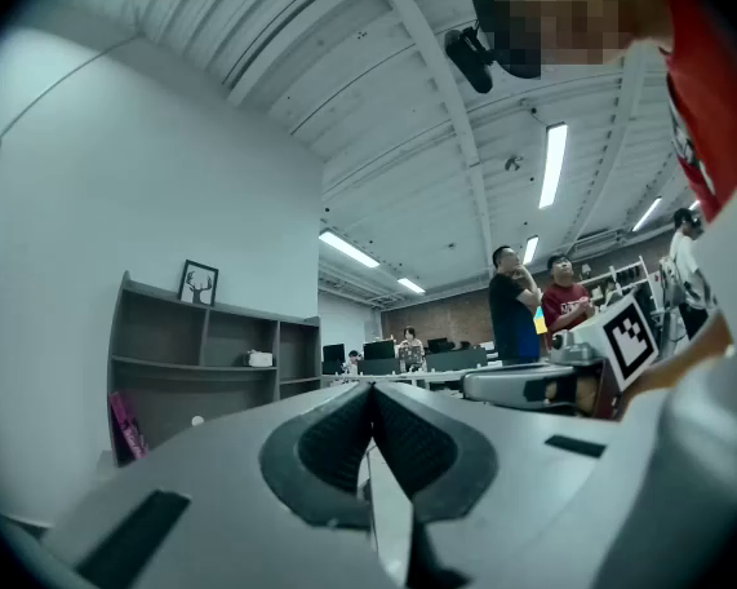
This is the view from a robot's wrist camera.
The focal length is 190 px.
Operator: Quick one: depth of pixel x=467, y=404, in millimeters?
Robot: About 75 mm
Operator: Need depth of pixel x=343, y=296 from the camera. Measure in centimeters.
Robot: About 450.0 cm
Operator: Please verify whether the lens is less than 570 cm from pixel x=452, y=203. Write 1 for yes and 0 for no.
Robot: 1
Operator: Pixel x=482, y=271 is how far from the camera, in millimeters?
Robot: About 4418 mm
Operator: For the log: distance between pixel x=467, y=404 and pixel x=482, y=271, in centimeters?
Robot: About 518.6 cm
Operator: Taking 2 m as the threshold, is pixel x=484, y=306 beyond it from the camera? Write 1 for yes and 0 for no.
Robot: 1
